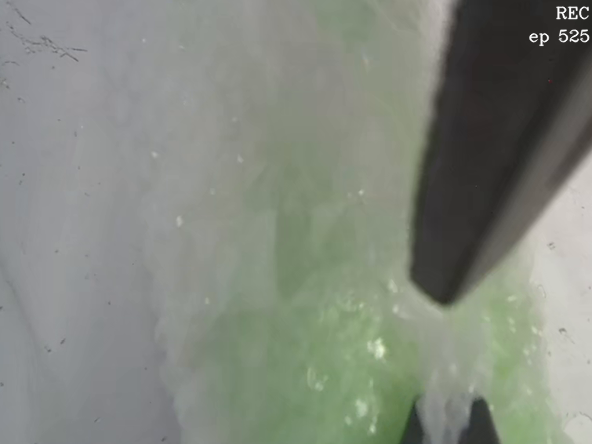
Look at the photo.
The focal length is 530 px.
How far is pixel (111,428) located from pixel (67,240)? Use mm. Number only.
74
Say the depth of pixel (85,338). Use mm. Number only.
255
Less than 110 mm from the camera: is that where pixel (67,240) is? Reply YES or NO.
NO
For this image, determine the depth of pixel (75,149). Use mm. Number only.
271
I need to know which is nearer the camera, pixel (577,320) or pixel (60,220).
pixel (577,320)
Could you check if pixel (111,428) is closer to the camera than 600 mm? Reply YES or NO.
YES
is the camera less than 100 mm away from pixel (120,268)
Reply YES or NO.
NO
